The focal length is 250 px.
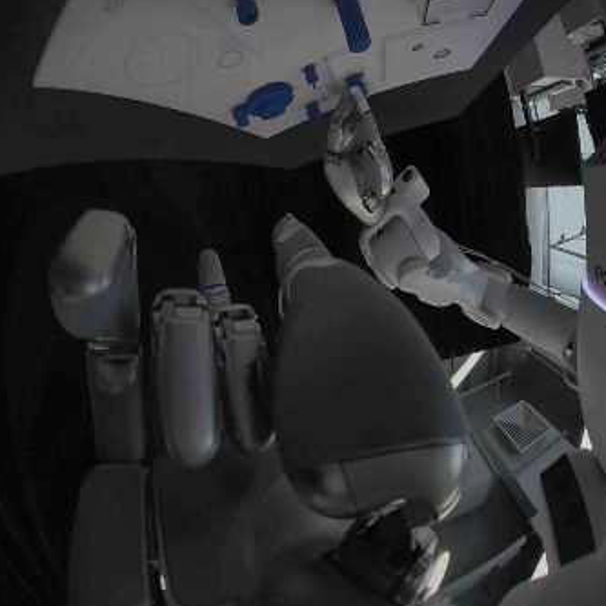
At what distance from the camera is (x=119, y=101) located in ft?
0.50

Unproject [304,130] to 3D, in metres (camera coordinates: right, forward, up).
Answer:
(0.009, 0.474, 0.298)

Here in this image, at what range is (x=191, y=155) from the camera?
1.252ft

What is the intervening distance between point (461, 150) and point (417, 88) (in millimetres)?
1207

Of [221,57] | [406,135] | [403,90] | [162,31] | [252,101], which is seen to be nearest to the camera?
[162,31]

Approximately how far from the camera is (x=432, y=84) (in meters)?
0.34

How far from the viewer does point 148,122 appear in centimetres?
21.4

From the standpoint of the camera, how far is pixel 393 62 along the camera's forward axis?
0.24 metres

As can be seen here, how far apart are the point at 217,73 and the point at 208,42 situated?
47mm

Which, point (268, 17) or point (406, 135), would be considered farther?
point (406, 135)

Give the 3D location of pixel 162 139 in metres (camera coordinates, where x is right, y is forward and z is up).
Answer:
(-0.192, 0.271, 0.182)

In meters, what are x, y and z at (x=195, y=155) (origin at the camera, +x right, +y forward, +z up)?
(-0.195, 0.387, 0.218)

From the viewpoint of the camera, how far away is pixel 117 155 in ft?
0.80

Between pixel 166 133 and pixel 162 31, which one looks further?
pixel 166 133

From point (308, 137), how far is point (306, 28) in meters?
0.42

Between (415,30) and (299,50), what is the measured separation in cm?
13.0

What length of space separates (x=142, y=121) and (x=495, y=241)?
1739mm

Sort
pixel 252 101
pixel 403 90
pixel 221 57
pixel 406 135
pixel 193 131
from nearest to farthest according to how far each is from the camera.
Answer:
pixel 221 57 → pixel 252 101 → pixel 193 131 → pixel 403 90 → pixel 406 135

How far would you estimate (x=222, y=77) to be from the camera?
193mm

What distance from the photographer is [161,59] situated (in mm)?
132

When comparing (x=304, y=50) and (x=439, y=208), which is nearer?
(x=304, y=50)

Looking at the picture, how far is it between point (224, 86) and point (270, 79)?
2.09 inches

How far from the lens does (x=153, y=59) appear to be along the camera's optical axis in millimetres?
128
